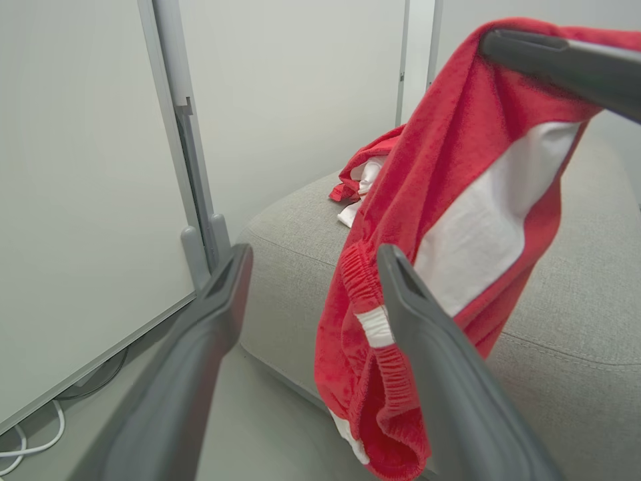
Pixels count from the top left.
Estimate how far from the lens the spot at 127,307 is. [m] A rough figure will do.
0.64 metres or so.
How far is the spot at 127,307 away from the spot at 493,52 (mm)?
Roughly 716 millimetres.
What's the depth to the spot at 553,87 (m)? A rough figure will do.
About 0.12 metres.
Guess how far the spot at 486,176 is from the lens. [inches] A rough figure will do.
That's 5 inches.
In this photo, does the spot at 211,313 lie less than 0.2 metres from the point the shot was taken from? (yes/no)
Yes
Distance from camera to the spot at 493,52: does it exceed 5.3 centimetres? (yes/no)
Yes
